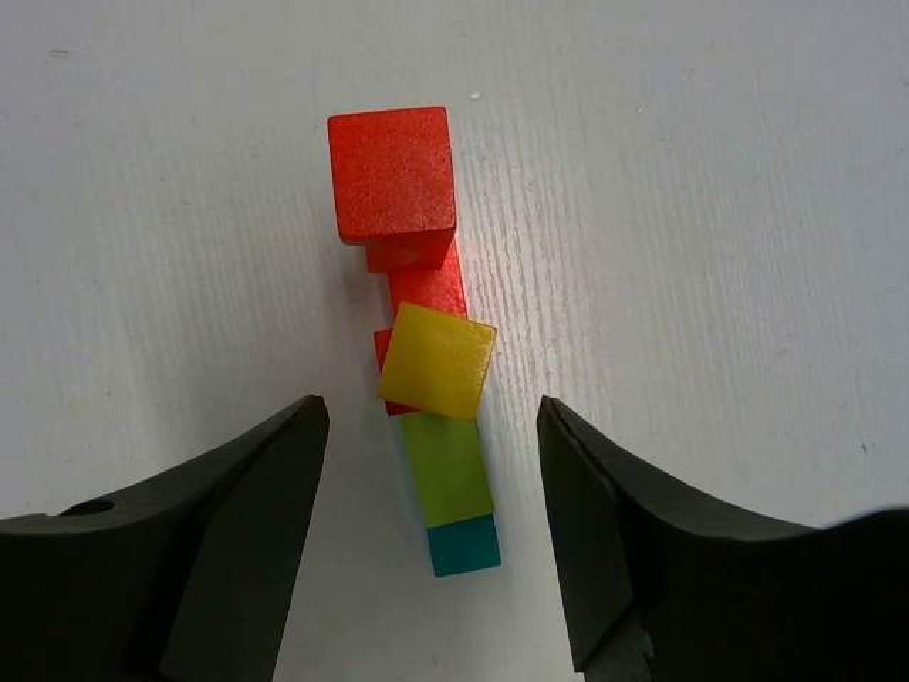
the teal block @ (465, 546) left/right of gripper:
right
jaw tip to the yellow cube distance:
18 millimetres
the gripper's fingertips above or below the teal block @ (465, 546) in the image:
above
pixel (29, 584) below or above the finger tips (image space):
below
